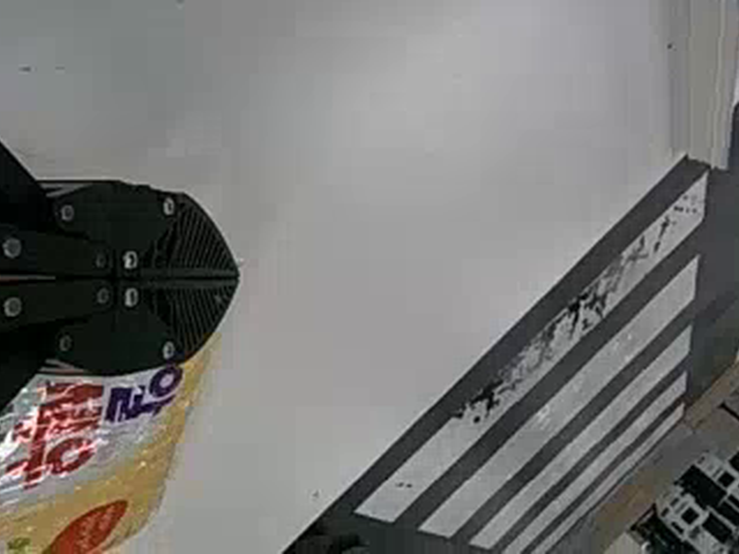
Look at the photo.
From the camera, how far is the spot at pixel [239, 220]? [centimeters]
I'd say 25.2 centimeters.
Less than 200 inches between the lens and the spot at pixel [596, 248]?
yep
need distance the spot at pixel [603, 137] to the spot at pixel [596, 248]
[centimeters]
It comes to 189.9 centimeters.
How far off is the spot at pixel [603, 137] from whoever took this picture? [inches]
Looks like 14.8 inches.
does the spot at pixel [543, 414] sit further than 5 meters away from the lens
nope
